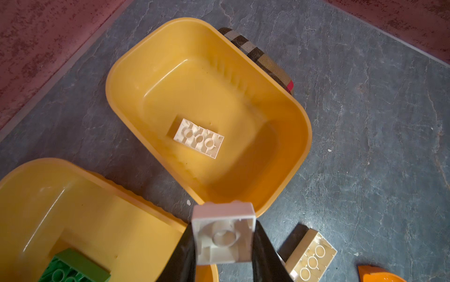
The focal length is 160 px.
What's the biggest dimension of the outer yellow tub located at (300, 117) (inches)? Round it.

10 inches

Which is the more distant of the outer yellow tub located at (300, 117) and the small white square brick located at (223, 232)?

the outer yellow tub

Tell me how wide the outer yellow tub located at (300, 117) is. (in inches) Round it.

6 inches

